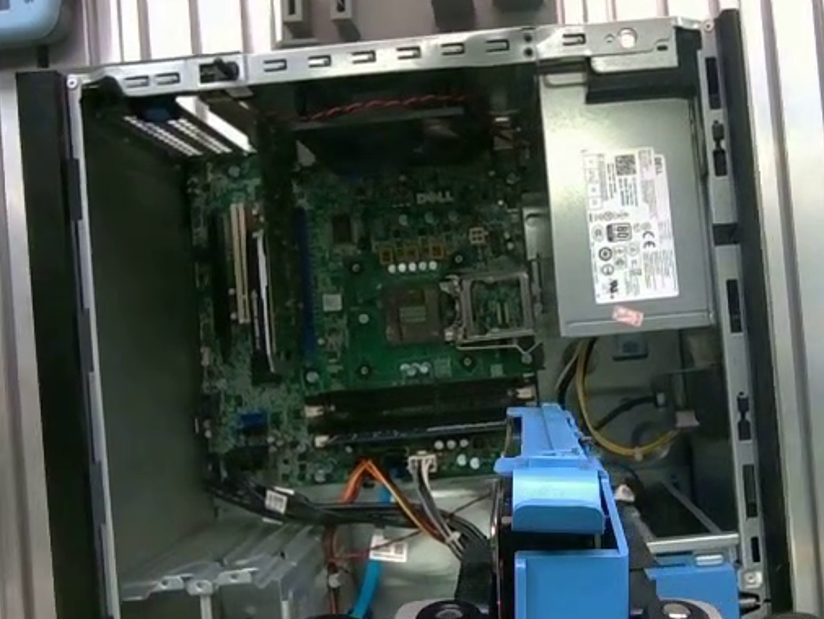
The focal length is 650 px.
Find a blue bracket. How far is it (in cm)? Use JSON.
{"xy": [562, 567], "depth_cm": 12.2}
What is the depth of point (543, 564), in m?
0.122
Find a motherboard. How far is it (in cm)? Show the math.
Location: (401, 298)
Edges: (199, 320), (536, 306)
Size in the image = sqrt((536 - 199)^2 + (320 - 306)^2) = 337 px
Real size: about 24.5 cm
Distance = focal length * real size / size in the image = 650 * 24.5 / 337 = 47.3 cm
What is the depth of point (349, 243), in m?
0.470
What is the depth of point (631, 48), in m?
0.319
